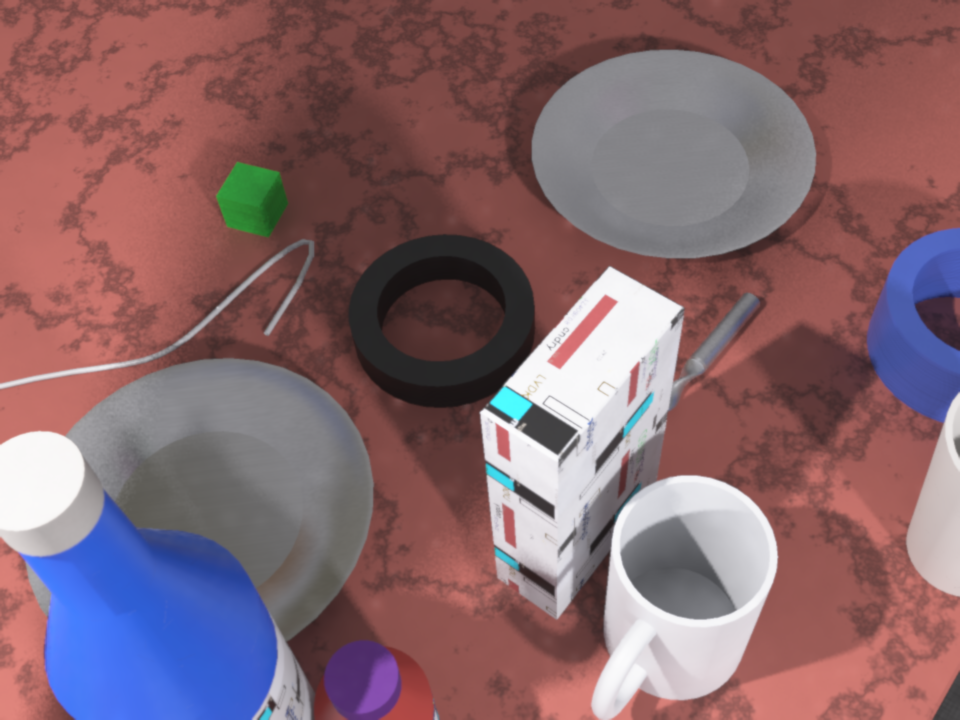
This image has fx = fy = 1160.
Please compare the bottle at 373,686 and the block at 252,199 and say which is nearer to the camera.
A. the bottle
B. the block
A
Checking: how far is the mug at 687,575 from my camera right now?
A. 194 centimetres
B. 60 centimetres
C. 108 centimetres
B
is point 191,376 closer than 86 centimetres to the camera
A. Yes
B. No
A
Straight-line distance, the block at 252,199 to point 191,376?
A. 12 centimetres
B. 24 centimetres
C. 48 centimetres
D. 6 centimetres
A
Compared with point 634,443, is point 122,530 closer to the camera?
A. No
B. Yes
B
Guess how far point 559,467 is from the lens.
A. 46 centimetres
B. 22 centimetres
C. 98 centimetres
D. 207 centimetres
A
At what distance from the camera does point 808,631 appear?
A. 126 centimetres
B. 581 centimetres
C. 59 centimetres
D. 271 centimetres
C
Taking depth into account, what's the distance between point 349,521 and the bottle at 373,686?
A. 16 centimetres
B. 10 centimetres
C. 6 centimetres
A
